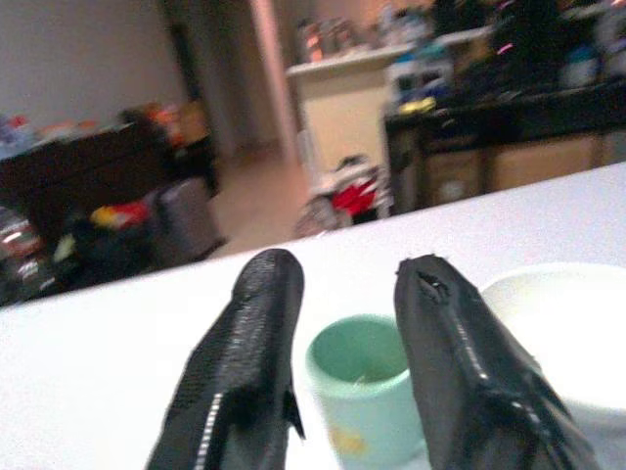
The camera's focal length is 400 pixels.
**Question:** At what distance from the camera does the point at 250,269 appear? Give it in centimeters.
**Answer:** About 8.7cm.

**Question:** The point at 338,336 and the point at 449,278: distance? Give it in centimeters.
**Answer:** I'd say 23.9cm.

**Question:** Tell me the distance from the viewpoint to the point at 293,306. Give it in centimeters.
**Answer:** Depth: 8.1cm.

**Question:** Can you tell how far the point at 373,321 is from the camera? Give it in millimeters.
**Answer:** 306mm.

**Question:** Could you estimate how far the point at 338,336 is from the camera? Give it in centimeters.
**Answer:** I'd say 30.5cm.

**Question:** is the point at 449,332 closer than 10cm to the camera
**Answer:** yes

